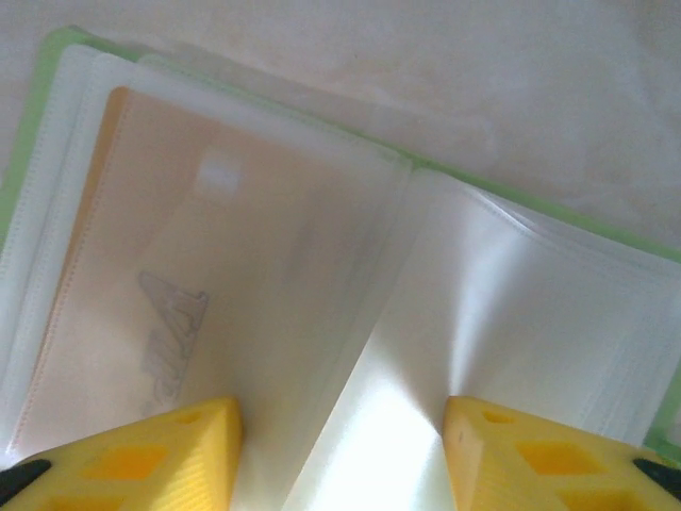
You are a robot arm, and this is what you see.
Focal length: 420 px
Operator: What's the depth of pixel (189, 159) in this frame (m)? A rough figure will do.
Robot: approx. 0.09 m
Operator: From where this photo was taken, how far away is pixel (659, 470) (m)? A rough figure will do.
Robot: approx. 0.06 m
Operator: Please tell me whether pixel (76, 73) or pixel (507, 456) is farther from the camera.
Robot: pixel (76, 73)
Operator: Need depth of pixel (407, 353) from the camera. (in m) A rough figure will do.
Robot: approx. 0.09 m
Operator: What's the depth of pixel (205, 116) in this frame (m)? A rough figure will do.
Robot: approx. 0.09 m
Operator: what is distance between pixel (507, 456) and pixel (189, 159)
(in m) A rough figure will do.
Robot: approx. 0.08 m
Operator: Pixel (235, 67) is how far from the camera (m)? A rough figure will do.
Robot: approx. 0.09 m
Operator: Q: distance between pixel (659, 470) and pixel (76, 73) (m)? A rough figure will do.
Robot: approx. 0.13 m
